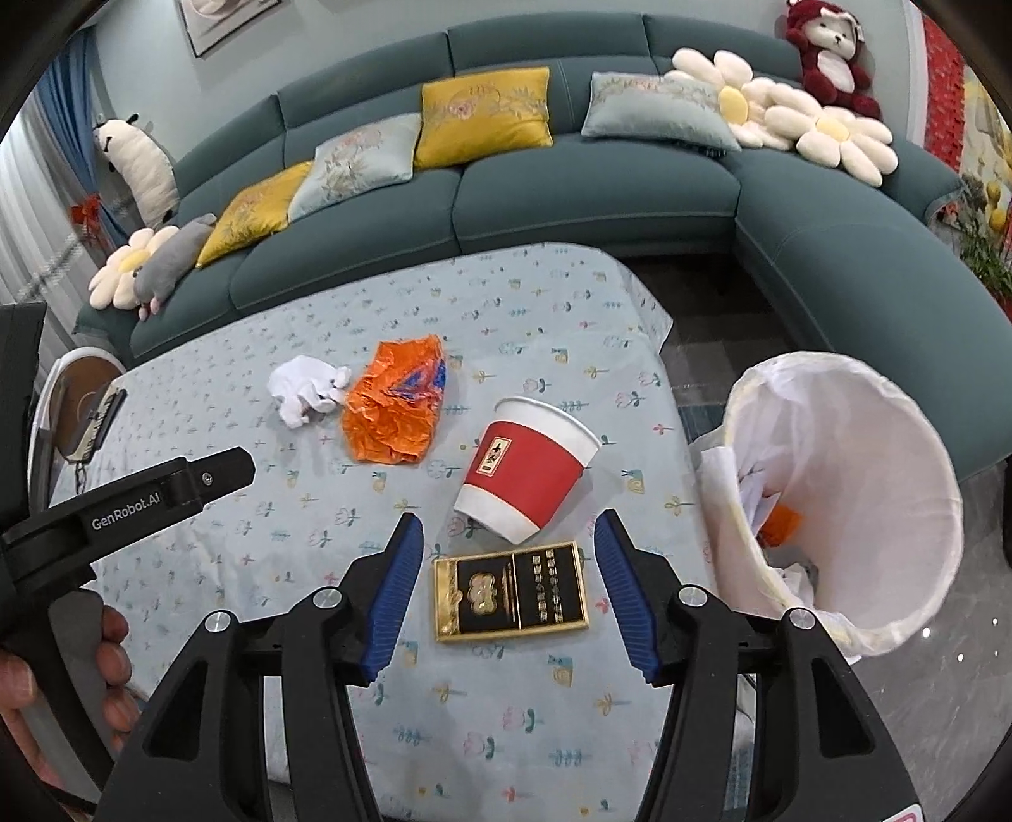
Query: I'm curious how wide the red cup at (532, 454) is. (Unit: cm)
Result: 6.4 centimeters
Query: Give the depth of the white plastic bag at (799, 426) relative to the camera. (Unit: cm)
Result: 30.2 centimeters
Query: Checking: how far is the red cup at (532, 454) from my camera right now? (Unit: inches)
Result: 9.4 inches
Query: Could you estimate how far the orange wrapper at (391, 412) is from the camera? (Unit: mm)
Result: 303 millimeters
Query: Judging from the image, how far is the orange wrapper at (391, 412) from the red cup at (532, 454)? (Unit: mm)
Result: 128 millimeters
